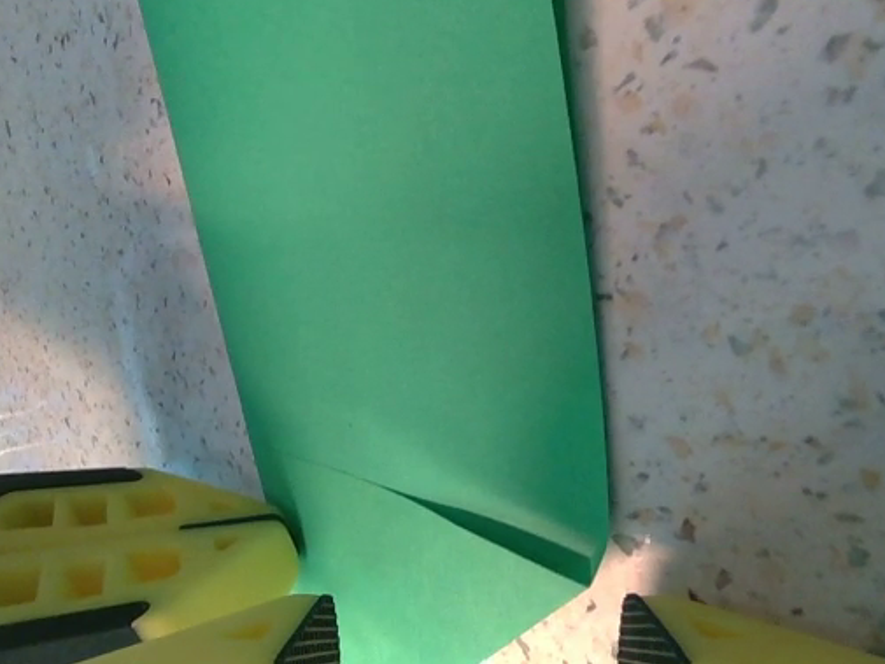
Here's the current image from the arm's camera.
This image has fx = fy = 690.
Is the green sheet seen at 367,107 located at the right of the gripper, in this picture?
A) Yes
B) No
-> B)
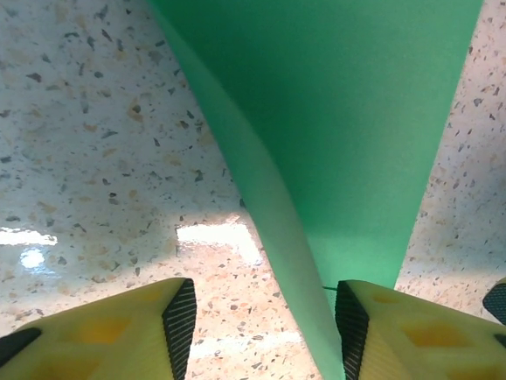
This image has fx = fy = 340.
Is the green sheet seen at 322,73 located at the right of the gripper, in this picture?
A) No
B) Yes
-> B)
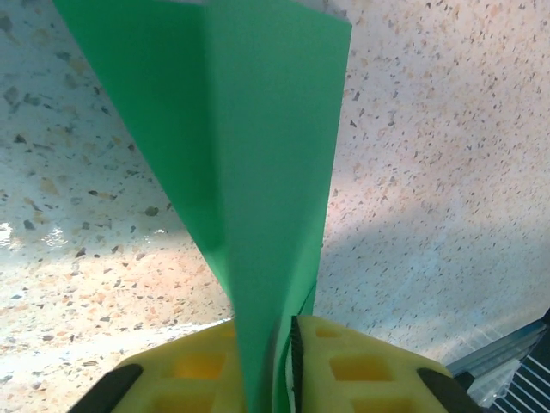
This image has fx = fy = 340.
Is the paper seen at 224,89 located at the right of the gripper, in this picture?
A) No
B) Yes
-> A)
